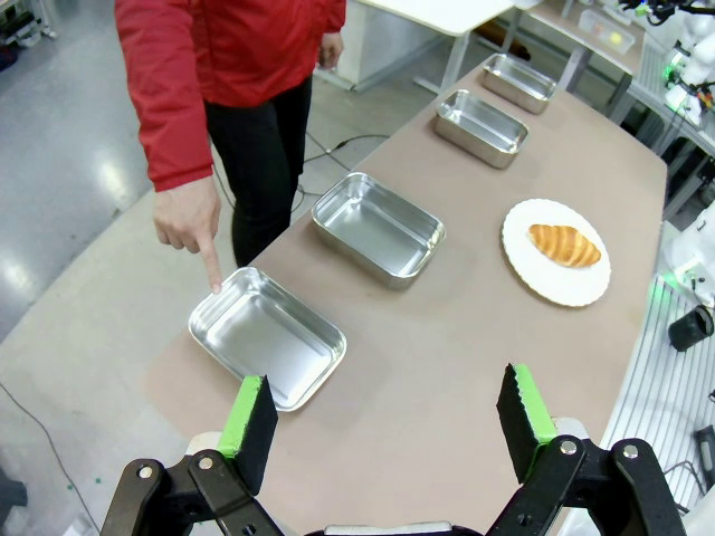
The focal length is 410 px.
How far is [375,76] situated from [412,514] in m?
2.373

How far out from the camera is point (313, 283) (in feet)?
1.944

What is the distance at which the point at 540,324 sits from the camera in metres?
0.598

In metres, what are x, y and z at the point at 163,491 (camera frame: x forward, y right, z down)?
(0.087, -0.051, 0.057)

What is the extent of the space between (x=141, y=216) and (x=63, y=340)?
26.50 inches

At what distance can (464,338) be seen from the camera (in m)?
0.575

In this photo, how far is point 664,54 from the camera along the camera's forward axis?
1.813 metres

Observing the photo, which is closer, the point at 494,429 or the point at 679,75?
the point at 494,429

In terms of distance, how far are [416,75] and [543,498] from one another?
2.734 meters

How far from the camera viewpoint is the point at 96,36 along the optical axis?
2522 millimetres

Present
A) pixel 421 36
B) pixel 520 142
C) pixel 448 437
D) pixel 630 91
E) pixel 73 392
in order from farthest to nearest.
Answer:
pixel 421 36
pixel 630 91
pixel 73 392
pixel 520 142
pixel 448 437

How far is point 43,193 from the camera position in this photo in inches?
66.81

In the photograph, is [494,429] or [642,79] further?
[642,79]

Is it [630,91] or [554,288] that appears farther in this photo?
[630,91]

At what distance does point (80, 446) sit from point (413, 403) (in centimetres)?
136.7

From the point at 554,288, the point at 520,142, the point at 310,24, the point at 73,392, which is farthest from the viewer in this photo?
the point at 73,392

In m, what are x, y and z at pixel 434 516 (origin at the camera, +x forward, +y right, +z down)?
(0.445, 0.096, 0.307)

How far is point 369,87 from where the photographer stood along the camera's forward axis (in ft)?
7.442

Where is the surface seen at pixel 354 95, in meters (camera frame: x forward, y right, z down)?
(2.215, -0.021, -1.045)

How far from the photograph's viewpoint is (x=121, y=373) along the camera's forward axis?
1.333 meters

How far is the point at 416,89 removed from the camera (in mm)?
2304

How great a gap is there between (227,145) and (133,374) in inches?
38.50

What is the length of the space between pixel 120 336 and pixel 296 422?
1.255 meters
